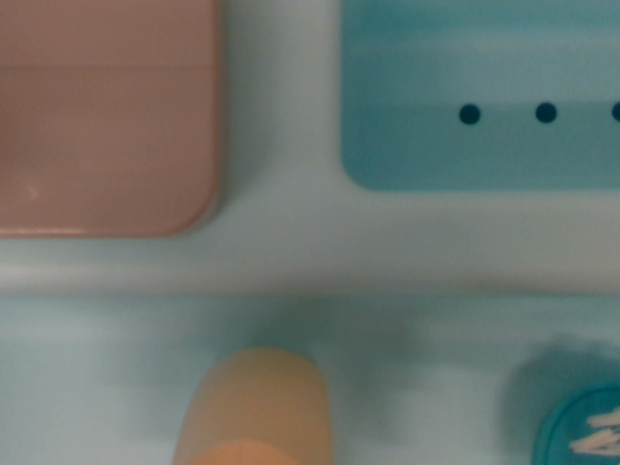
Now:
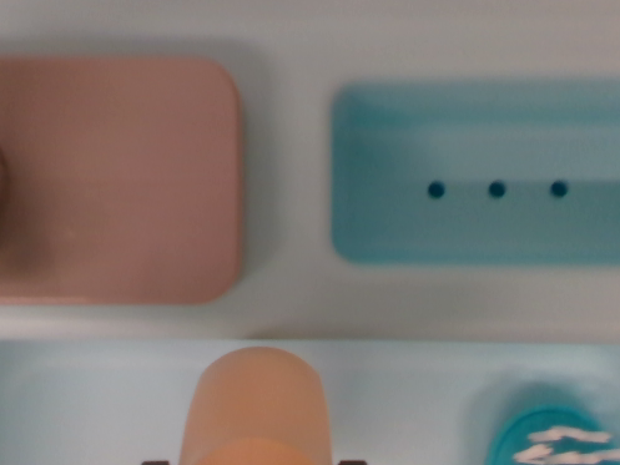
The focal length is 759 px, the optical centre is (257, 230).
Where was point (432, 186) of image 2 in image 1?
[464, 109]
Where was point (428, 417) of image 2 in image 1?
[459, 398]
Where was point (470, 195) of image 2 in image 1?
[513, 120]
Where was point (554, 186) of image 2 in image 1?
[616, 108]
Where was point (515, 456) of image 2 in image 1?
[573, 445]
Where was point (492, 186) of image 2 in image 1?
[539, 109]
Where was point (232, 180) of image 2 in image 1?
[208, 66]
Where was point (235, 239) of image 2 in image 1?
[212, 149]
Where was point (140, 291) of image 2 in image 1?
[83, 219]
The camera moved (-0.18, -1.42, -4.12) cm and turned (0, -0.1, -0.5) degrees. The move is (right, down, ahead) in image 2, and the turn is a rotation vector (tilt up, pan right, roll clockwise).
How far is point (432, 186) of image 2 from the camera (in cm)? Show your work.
Same point in image 1: (464, 109)
Lens distortion: small
Corrected for the turn = (464, 109) rotated by (0, 0.1, 0.5) degrees = (466, 111)
Shift in y = 111 - 186 = -75 px
Pixels from centre = 111 - 230 = -119 px
Depth = (focal length · move down - pixels from centre · move ahead) / shift = (759 · (-1.42) - (-119) · (-4.12)) / (-75) = (-1077.78 - 490.28) / (-75) = -1568.06 / (-75) = 20.9 cm
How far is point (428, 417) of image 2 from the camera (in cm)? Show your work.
Same point in image 1: (459, 398)
Lens distortion: small
Corrected for the turn = (459, 398) rotated by (0, 0.1, 0.5) degrees = (459, 400)
Shift in x = 459 - 428 = 31 px
Pixels from centre = 459 - 257 = 202 px
Depth = (focal length · move right - pixels from centre · move ahead) / shift = (759 · (-0.18) - 202 · (-4.12)) / 31 = (-136.62 - (-832.24)) / 31 = 695.62 / 31 = 22.4 cm
